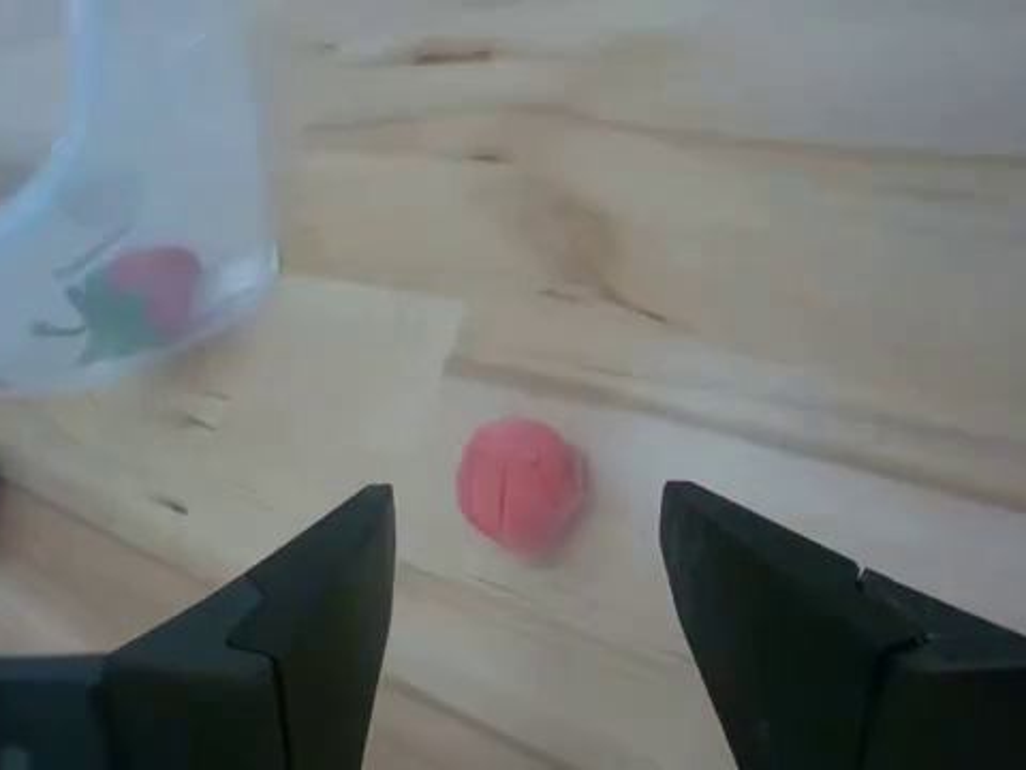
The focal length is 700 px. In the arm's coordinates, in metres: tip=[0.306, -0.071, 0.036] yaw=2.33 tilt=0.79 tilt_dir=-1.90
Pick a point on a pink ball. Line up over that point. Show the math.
Pink ball: at (520, 471)
Going straight down, the gripper lands at: (620, 542)
Error right in the image ≈ -0.018 m
Error up in the image ≈ 0.014 m
Image right, in the arm's axes = (cos(yaw), sin(yaw)) = (cos(2.33), sin(2.33)) = (-0.688, 0.725)
Image up, in the arm's axes = (-sin(yaw), cos(yaw)) = (-0.725, -0.688)
Move = error right × image right + error up × image up = -0.018 × (-0.688, 0.725) + 0.014 × (-0.725, -0.688) = (0.002, -0.023) m
New position = tip + move = (0.306, -0.071) + (0.002, -0.023) = (0.308, -0.094) m
Distance to move = √(0.002² + (-0.023)²) = 0.023 m
Lined up to begin with (within 0.02 m)? 0.023 ≥ 0.02, so no
